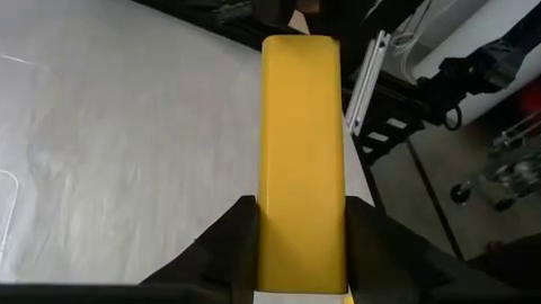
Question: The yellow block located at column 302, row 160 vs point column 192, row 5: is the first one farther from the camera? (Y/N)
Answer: N

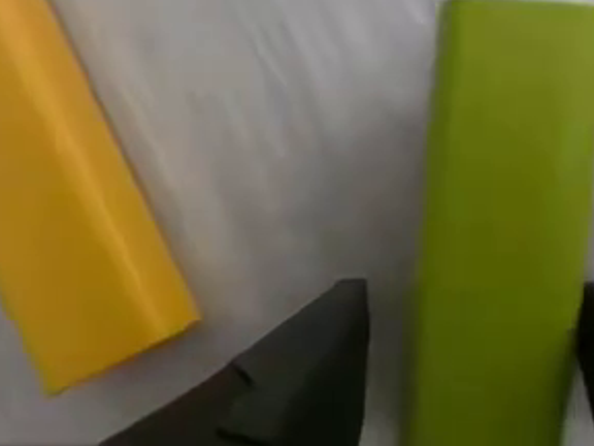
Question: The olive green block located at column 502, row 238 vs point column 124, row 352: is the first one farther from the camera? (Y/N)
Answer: N

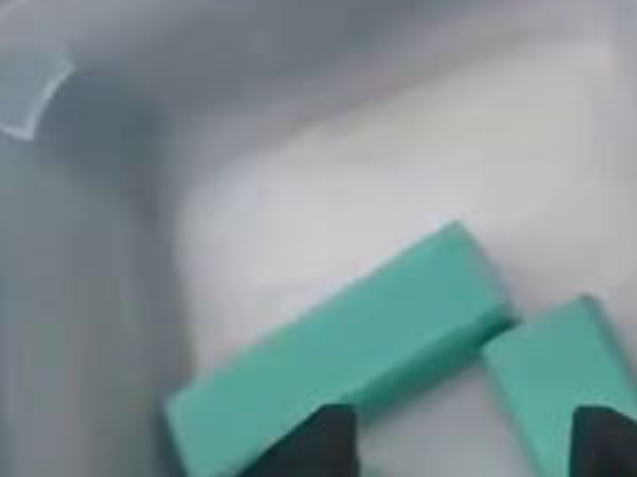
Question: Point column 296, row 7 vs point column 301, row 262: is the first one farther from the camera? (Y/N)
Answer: N

